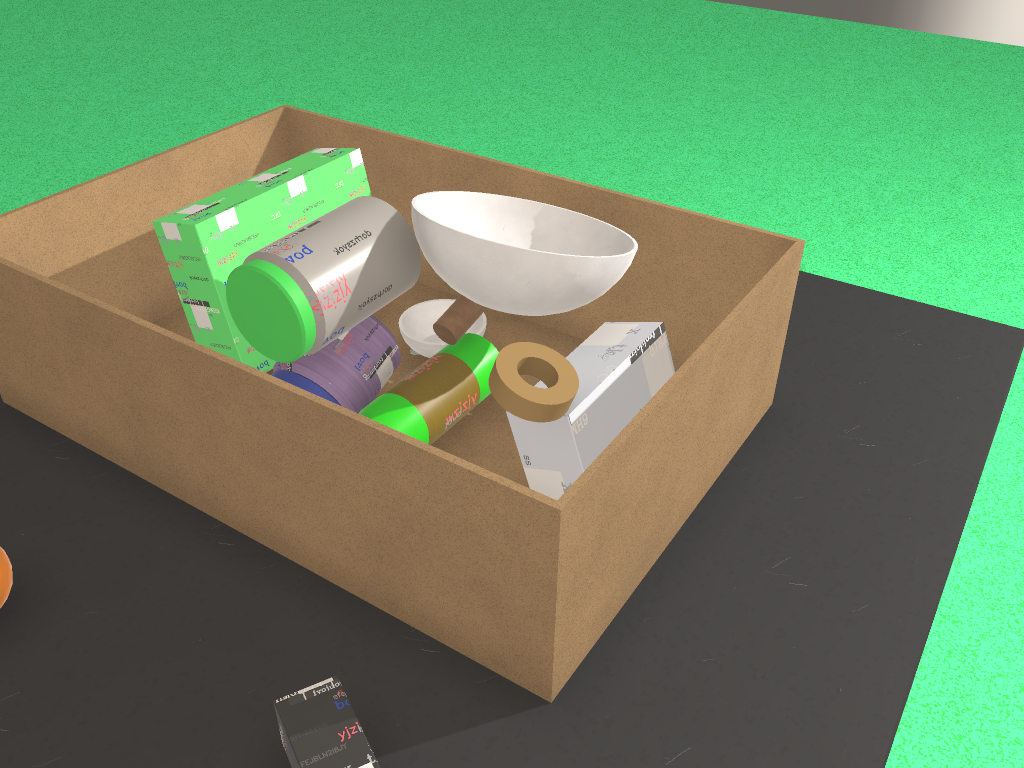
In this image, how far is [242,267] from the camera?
2.340 ft

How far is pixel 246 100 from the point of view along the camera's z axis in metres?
3.632

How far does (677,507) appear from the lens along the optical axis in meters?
0.736

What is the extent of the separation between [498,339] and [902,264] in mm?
1946

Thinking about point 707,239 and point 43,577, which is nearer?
point 43,577

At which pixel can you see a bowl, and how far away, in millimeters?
(515, 267), 724 millimeters

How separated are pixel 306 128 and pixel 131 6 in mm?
4363

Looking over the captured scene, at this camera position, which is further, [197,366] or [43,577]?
[43,577]

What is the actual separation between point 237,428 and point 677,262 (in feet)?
1.392

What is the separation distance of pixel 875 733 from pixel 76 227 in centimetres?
79.0

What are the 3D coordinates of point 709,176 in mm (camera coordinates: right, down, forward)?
(633, -665, 3070)

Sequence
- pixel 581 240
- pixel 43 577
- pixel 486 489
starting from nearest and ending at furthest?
pixel 486 489
pixel 43 577
pixel 581 240

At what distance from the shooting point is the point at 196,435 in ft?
2.360

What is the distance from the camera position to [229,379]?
2.151ft

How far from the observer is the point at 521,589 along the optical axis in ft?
1.921

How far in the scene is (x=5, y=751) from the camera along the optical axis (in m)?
0.595

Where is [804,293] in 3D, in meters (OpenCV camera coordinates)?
(0.328, -0.102, 1.074)

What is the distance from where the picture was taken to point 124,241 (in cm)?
94.4
